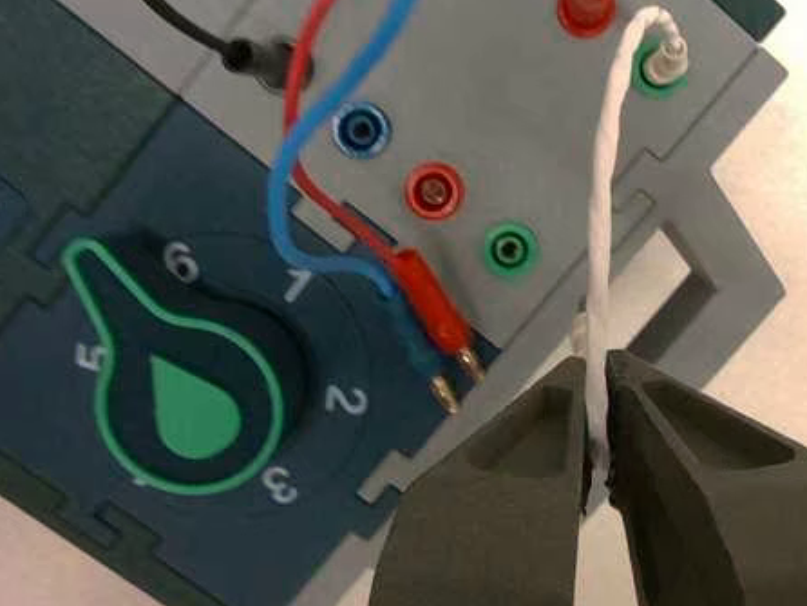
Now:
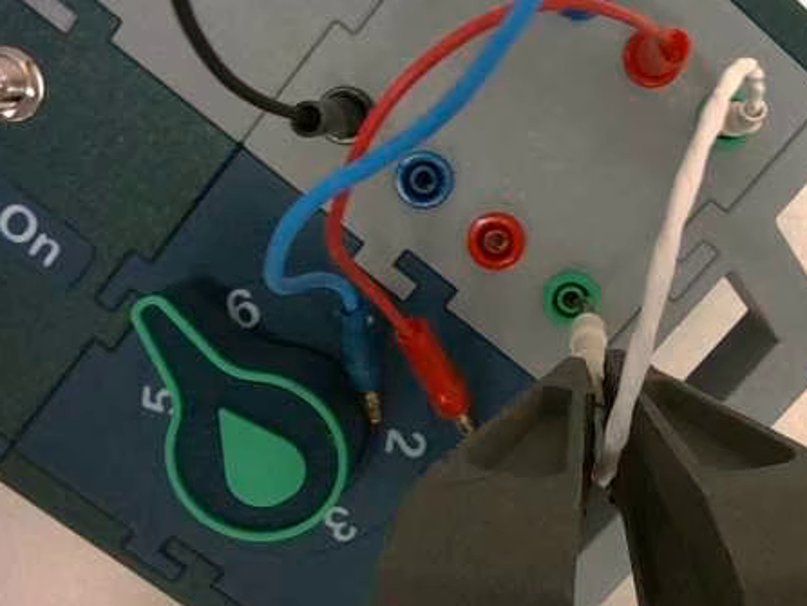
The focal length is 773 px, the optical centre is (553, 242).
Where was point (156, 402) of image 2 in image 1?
[91, 360]
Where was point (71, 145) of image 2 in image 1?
[6, 98]
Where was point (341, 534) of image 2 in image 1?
[281, 496]
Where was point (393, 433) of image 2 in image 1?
[333, 388]
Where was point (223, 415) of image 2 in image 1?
[155, 361]
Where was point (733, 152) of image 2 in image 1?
[665, 101]
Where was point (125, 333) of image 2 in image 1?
[60, 289]
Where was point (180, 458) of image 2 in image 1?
[110, 407]
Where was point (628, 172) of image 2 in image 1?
[564, 122]
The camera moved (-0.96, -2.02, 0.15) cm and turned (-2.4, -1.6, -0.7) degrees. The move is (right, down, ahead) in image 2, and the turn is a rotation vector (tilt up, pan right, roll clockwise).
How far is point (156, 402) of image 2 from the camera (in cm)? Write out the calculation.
Match in image 1: (91, 360)
Lens distortion: small
With the camera's turn undone = (91, 360) rotated by (2.4, 1.6, 0.7) degrees = (121, 320)
Disparity in y = 320 - 402 = -82 px
Pixels from centre = 320 - 242 = 78 px
Depth = (focal length × move down - pixels from centre × move ahead) / disparity = (773 × (-2.02) - 78 × 0.15) / (-82) = (-1561.46 - 11.7) / (-82) = -1573.16 / (-82) = 19.2 cm
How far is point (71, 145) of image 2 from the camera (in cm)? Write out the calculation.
Match in image 1: (6, 98)
Lens distortion: small
With the camera's turn undone = (6, 98) rotated by (2.4, 1.6, 0.7) degrees = (35, 61)
Disparity in y = 61 - 145 = -84 px
Pixels from centre = 61 - 242 = -181 px
Depth = (focal length × move down - pixels from centre × move ahead) / disparity = (773 × (-2.02) - (-181) × 0.15) / (-84) = (-1561.46 - (-27.15)) / (-84) = -1534.31 / (-84) = 18.3 cm
